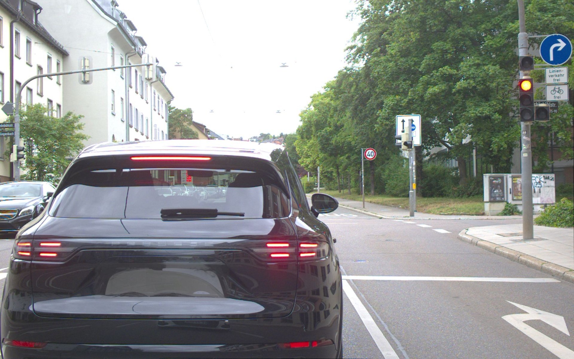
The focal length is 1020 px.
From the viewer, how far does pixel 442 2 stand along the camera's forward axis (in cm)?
4280

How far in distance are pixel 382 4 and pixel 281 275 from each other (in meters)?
42.2

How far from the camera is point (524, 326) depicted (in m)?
10.0

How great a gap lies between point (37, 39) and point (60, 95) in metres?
6.77

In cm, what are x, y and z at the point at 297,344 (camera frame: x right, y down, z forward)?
(7, 88, 540)

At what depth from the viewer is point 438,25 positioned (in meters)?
42.4

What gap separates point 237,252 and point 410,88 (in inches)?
1529

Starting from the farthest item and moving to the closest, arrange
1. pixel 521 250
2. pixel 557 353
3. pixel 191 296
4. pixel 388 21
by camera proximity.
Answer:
1. pixel 388 21
2. pixel 521 250
3. pixel 557 353
4. pixel 191 296

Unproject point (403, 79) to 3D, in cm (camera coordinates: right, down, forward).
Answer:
(519, -421, 4481)

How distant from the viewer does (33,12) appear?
60.6 m

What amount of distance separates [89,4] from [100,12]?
0.89 meters

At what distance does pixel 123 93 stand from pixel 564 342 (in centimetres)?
6427

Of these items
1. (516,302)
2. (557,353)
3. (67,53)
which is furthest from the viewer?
(67,53)

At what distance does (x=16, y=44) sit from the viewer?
2120 inches

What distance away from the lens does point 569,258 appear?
53.3 feet

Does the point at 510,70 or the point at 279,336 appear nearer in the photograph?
the point at 279,336

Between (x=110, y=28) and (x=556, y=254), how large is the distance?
55446mm

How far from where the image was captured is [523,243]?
750 inches

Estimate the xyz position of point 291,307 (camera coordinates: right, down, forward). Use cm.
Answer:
(3, 67, 527)

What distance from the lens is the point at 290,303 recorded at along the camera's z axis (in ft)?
17.5

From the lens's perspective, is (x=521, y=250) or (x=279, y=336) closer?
(x=279, y=336)

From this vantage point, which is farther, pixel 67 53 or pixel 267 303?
pixel 67 53

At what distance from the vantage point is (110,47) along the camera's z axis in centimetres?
6862
